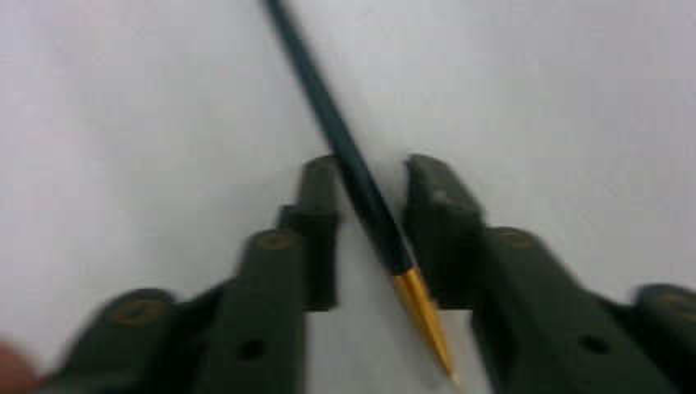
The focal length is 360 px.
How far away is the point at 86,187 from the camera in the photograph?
0.360ft

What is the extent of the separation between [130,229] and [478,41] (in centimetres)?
12.1

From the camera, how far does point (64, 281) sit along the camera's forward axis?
0.368 ft

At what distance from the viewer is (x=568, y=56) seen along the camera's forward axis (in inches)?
4.18

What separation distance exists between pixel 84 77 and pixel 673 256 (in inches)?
7.48

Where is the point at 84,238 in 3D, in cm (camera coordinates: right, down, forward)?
(-8.3, 1.3, 11.1)

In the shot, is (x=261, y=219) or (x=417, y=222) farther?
(x=261, y=219)

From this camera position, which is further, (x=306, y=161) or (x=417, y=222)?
(x=306, y=161)

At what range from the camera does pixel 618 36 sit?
10.6cm

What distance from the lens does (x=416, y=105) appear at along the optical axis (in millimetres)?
108

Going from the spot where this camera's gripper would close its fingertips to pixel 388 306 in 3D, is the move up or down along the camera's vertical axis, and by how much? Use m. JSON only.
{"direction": "down", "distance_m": 0.028}

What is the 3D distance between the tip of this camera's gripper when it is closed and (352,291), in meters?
0.025

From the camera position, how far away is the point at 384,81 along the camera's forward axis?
4.21 inches

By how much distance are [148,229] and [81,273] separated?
26 mm

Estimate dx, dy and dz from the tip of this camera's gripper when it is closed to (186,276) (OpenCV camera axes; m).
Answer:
(-0.060, 0.019, 0.000)

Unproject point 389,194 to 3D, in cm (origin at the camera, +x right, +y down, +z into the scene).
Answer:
(1.2, -0.1, 10.2)

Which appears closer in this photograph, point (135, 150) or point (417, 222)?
point (417, 222)

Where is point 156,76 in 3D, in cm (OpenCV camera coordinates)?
(-5.7, -3.6, 10.6)

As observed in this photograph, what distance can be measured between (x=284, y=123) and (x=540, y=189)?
0.081 meters

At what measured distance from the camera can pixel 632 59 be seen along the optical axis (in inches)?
4.18

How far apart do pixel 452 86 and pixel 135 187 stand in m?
0.102

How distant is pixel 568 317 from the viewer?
0.174 feet

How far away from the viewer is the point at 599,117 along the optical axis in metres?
0.108

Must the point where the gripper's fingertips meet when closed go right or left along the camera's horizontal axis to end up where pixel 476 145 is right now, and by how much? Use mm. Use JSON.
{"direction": "right", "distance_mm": 31}
